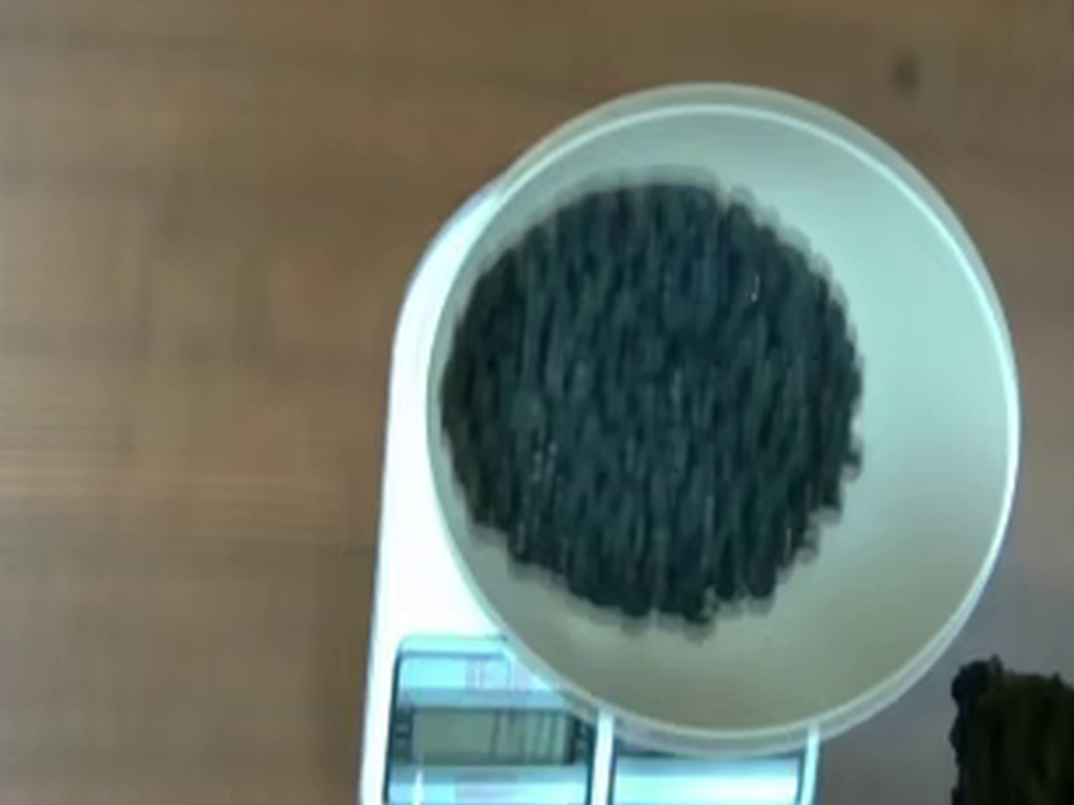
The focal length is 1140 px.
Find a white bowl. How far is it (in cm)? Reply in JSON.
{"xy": [806, 663], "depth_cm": 30.5}
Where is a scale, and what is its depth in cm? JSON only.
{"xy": [502, 768], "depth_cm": 35.4}
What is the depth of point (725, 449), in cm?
33.8
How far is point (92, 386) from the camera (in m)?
0.358
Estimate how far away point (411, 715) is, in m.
0.348
